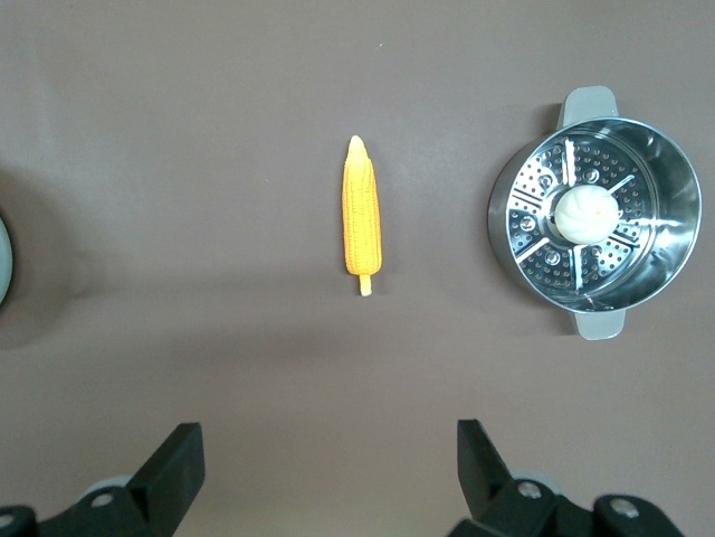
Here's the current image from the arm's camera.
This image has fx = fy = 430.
For a two-finger grasp, how wide is the corn located at x=361, y=209 (millimetres)? Digits only.
47

The corn located at x=361, y=209: how long (millimetres)? Digits only.
210

